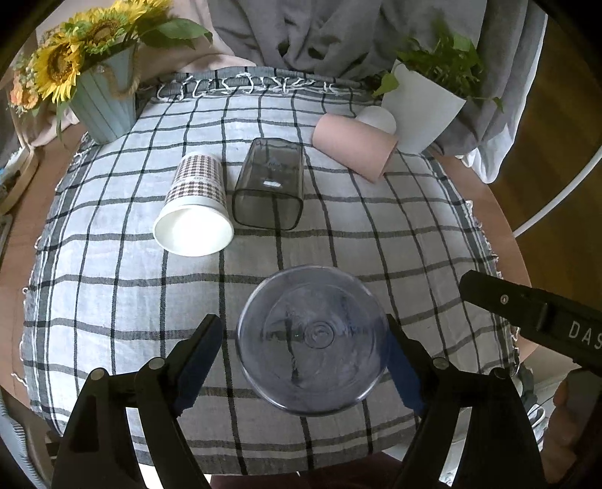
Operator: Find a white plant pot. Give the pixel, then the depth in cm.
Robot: (421, 105), 27 centimeters
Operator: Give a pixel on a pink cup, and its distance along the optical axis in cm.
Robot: (354, 147), 27 centimeters
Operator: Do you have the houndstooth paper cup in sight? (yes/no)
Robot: yes
